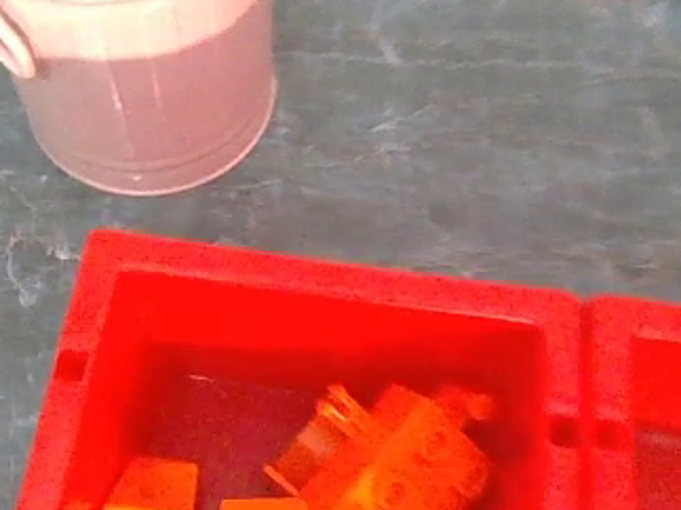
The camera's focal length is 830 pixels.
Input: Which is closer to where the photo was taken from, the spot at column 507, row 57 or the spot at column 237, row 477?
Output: the spot at column 237, row 477
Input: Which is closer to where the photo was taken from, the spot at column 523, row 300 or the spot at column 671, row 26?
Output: the spot at column 523, row 300
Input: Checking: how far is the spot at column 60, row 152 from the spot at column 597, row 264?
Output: 19.0 cm
